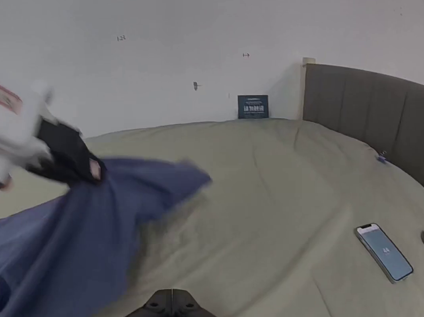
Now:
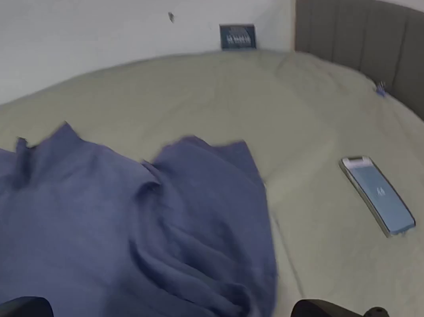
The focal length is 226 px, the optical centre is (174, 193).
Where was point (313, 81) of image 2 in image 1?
[326, 154]
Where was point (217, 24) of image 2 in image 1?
[236, 94]
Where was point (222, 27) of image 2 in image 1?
[240, 97]
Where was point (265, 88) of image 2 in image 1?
[288, 164]
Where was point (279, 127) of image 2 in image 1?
[306, 203]
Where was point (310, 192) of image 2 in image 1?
[335, 257]
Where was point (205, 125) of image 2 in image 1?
[247, 202]
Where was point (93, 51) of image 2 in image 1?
[121, 111]
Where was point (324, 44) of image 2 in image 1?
[331, 115]
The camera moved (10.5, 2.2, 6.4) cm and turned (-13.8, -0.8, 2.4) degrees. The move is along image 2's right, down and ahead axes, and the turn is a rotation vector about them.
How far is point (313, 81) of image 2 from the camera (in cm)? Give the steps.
In image 1: (326, 154)
Lens distortion: too large to triangulate
Depth ~ 49.6 cm
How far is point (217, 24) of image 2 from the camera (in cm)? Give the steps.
In image 1: (236, 94)
Lens distortion: too large to triangulate
Depth ~ 85.1 cm
